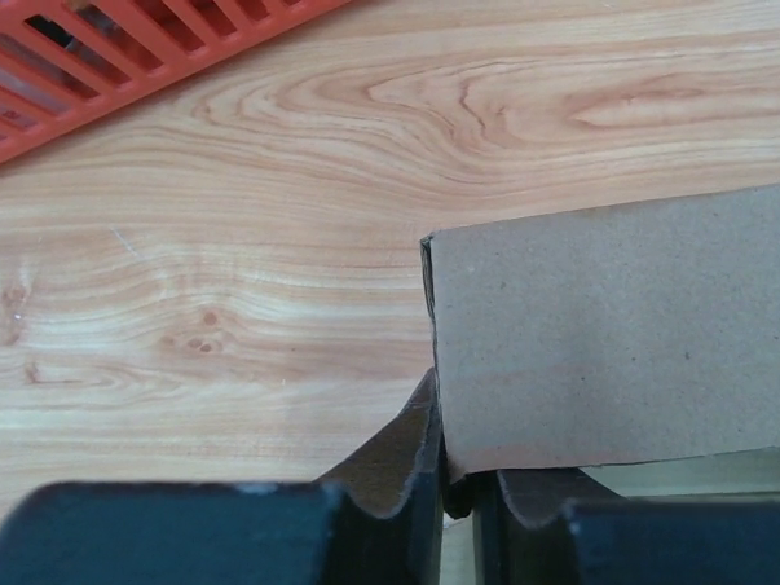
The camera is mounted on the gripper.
If someone accidentally deleted half the image and the cardboard at pixel (x=650, y=329) vanished, which half went, right or left?
Answer:
Right.
Would it be wrong to say the part of the red basket at pixel (x=25, y=67) is in the right half of the picture?
Answer:
Yes.
